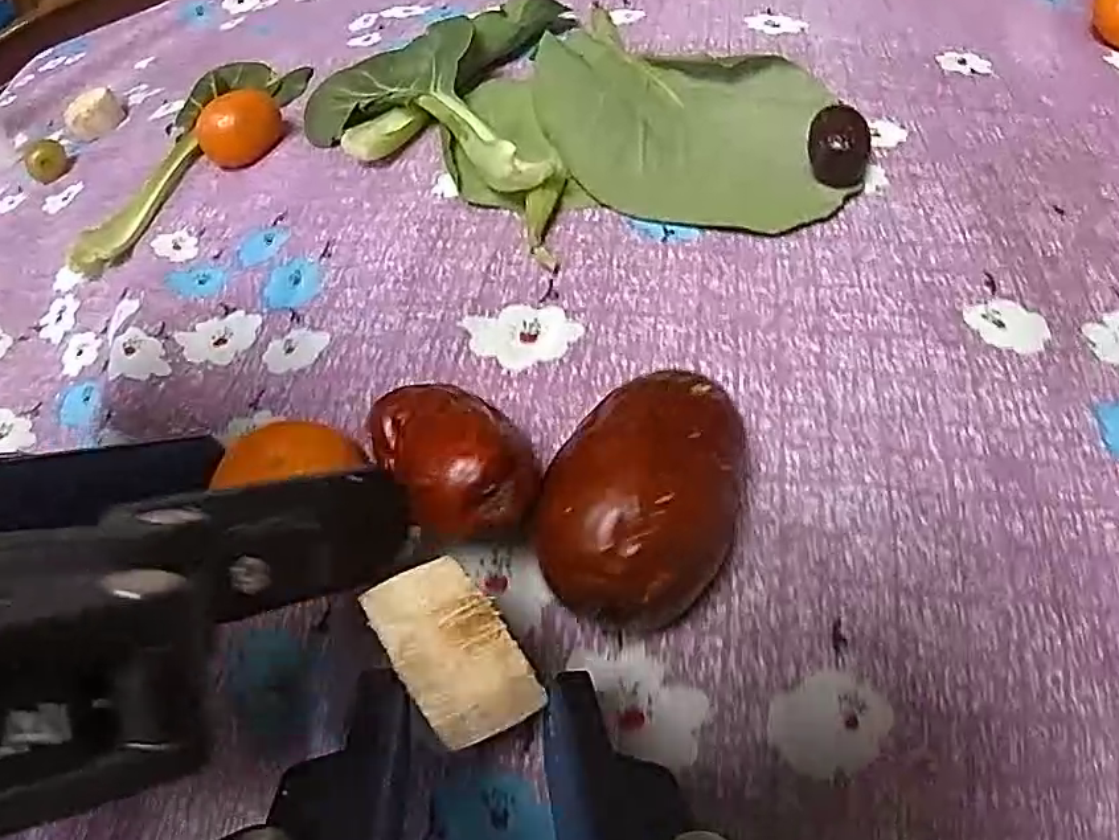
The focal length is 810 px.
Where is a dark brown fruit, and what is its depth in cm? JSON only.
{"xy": [644, 492], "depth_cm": 12.3}
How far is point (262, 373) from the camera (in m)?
0.20
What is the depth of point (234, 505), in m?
0.11
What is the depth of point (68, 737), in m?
0.06
